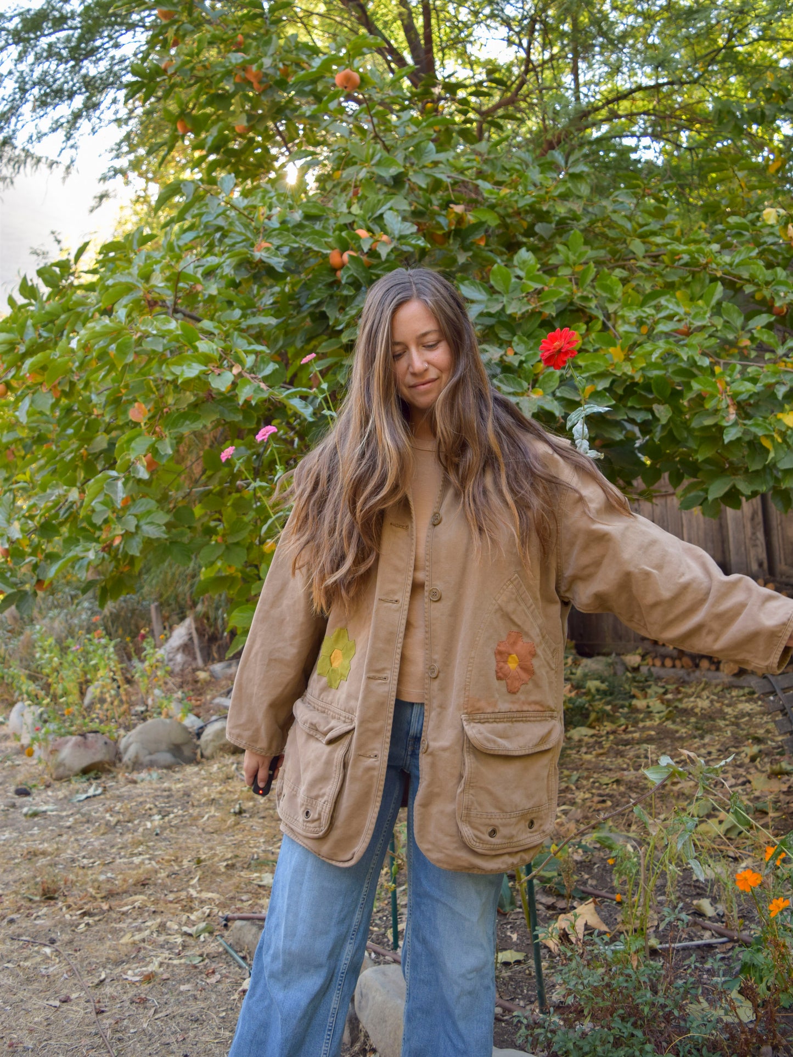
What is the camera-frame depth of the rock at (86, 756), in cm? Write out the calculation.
Edges: (47, 763), (115, 743)
True size across the line of sight ≈ 36.1 cm
Size in pixels = √((115 − 47)² + (763 − 743)²) = 71 px
Focal length ≈ 850 px
Distance = focal length × true size ÷ size in pixels = 850 × 36.1 ÷ 71 = 432.2 cm
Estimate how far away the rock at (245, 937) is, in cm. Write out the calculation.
Edges: (264, 922), (251, 959)
True size across the line of sight ≈ 11.3 cm
Size in pixels = √((264 − 251)² + (959 − 922)²) = 39 px
Distance = focal length × true size ÷ size in pixels = 850 × 11.3 ÷ 39 = 246.3 cm
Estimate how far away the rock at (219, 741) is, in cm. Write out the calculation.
Edges: (203, 757), (239, 747)
True size across the line of sight ≈ 19.9 cm
Size in pixels = √((239 − 203)² + (757 − 747)²) = 37 px
Distance = focal length × true size ÷ size in pixels = 850 × 19.9 ÷ 37 = 457.2 cm
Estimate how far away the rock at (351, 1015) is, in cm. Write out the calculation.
Edges: (367, 952), (348, 1048)
True size across the line of sight ≈ 23.2 cm
Size in pixels = √((367 − 348)² + (1048 − 952)²) = 98 px
Distance = focal length × true size ÷ size in pixels = 850 × 23.2 ÷ 98 = 201.2 cm
